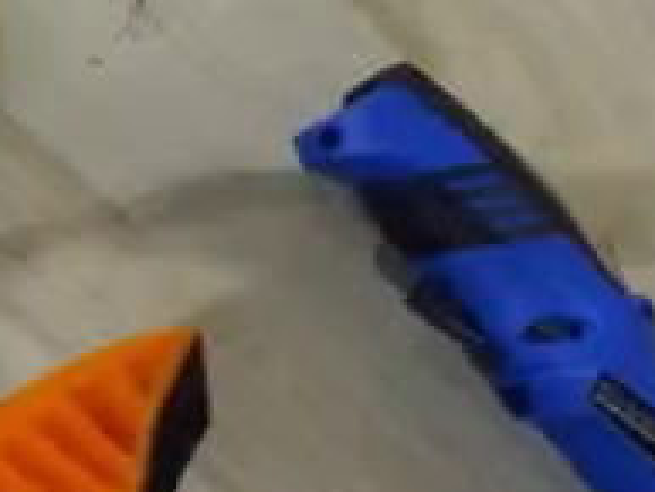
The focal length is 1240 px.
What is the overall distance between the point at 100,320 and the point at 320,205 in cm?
7.5

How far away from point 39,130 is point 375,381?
126 mm

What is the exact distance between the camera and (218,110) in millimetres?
383

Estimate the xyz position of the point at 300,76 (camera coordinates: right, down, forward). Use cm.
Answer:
(-0.8, -5.2, 38.7)

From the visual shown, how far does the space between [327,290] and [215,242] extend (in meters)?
0.038

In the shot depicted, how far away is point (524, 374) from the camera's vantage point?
0.314 m

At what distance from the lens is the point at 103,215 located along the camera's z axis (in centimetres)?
37.9

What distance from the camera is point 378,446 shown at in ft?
1.305

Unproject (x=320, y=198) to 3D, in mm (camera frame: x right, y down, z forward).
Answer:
(-1, -15, 390)

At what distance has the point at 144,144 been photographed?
1.246ft

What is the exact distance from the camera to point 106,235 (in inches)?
14.94

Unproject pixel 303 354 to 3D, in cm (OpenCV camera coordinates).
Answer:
(-0.7, 3.4, 39.2)

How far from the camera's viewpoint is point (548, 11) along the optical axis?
0.401m

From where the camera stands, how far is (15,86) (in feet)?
1.223

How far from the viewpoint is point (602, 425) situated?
0.308m
